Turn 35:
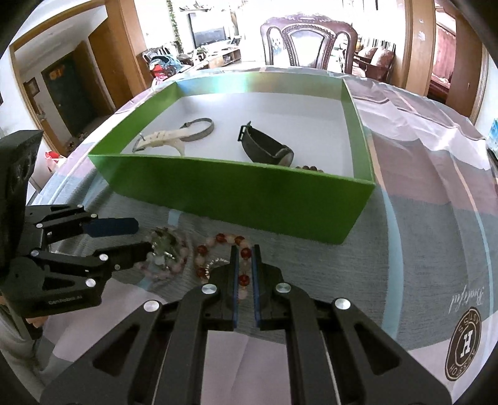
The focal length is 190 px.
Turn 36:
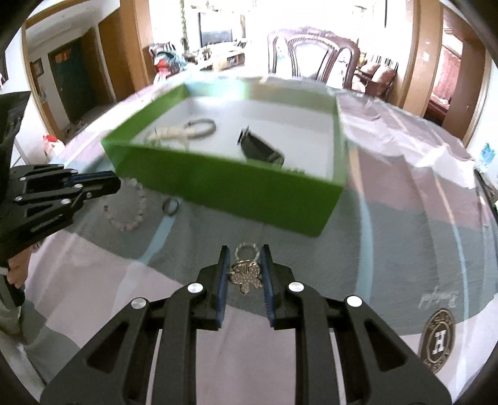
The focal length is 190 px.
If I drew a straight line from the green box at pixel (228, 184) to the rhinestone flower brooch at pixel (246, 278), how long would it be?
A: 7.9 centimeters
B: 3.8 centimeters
A

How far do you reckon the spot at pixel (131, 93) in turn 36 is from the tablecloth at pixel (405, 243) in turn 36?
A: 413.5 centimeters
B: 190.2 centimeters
A

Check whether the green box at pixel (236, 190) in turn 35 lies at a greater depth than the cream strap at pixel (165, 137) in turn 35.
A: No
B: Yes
A

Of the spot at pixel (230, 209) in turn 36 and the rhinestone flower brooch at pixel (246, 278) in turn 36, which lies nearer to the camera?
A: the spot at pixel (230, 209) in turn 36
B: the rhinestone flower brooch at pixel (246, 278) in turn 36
B

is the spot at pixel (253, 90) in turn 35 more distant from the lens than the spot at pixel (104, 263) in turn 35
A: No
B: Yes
B

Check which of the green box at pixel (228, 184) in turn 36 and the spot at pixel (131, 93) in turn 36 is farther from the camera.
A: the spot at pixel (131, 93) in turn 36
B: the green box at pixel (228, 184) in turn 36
A

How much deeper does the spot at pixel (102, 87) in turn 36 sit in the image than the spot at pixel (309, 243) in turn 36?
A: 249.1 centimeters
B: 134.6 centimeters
A

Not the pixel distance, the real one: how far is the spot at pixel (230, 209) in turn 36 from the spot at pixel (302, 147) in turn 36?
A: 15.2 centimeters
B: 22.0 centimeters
A

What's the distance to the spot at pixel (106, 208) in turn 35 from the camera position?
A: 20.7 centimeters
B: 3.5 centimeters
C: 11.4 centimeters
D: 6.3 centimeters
A

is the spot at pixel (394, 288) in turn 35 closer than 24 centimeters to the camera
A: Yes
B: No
A

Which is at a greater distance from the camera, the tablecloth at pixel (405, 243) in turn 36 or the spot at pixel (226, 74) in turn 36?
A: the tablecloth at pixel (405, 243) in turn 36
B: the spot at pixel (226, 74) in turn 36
B

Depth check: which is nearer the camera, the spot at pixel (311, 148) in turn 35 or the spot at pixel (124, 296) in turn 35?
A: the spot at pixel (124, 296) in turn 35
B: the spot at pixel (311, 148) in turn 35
A

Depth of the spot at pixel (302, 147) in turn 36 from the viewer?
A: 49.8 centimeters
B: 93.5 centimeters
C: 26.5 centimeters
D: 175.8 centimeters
C

